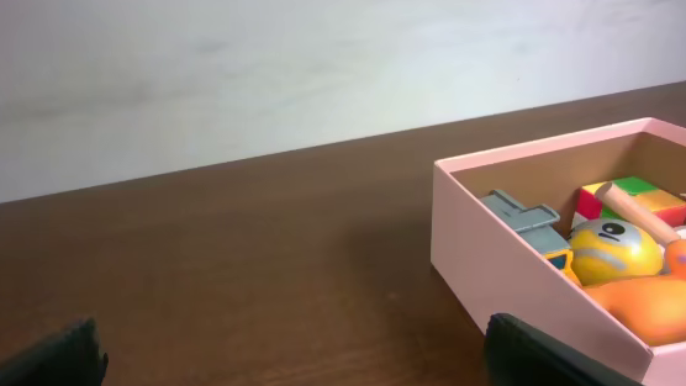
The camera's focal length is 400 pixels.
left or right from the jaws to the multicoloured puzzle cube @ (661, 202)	right
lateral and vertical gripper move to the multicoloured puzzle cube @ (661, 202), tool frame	28.2 cm right, then 6.8 cm down
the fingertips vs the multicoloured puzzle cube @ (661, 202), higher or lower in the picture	lower
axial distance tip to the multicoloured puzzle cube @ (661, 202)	20.3 cm
